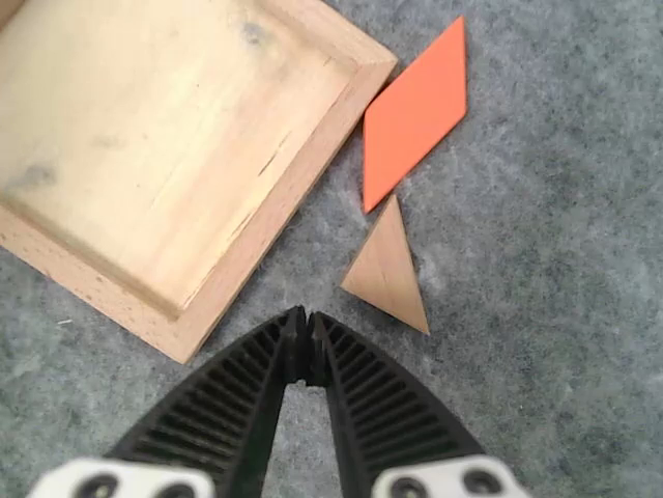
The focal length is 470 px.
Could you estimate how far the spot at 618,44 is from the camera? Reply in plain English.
The range from the camera to the spot at 618,44 is 176 mm.

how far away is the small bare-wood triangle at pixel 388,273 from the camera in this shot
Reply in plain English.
Measured from the camera, the small bare-wood triangle at pixel 388,273 is 152 mm away.

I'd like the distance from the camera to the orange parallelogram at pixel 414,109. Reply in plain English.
The depth of the orange parallelogram at pixel 414,109 is 156 mm.

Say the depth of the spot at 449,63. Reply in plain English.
Relative to the camera, the spot at 449,63 sits at a depth of 158 mm.

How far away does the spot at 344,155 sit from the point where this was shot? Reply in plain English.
In camera coordinates, the spot at 344,155 has a depth of 162 mm.

